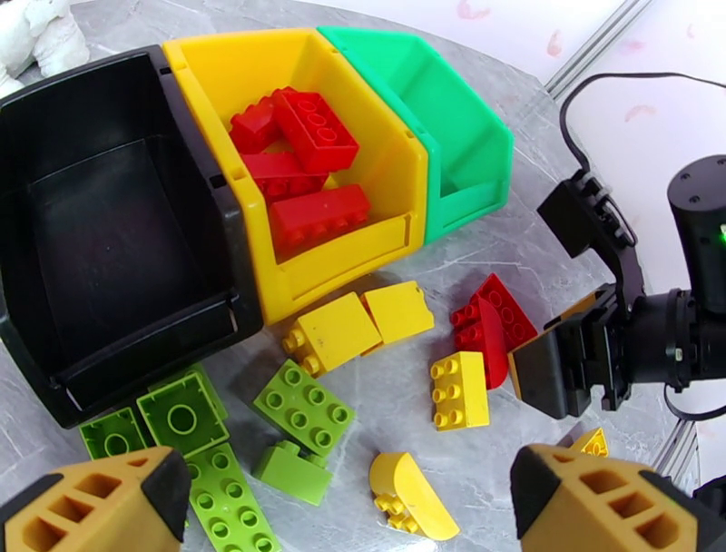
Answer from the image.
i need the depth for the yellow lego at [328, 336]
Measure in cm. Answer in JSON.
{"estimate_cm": 19.8}

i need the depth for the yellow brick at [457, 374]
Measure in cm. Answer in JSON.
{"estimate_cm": 22.6}

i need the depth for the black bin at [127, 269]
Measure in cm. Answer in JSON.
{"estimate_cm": 19.4}

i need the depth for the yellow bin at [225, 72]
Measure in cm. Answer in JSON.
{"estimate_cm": 22.1}

